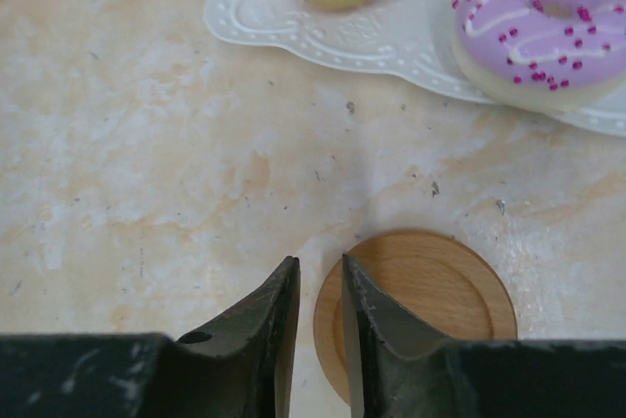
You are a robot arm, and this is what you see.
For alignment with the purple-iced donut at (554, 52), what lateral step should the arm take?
7.7 centimeters right.

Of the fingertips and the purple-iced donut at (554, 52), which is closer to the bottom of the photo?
The fingertips.

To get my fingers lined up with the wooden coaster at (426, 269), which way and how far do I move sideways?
4.7 centimeters right.

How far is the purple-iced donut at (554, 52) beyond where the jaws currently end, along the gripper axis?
3.7 centimeters.

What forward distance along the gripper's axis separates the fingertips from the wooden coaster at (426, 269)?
0.8 centimeters.

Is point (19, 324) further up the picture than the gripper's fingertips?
No.

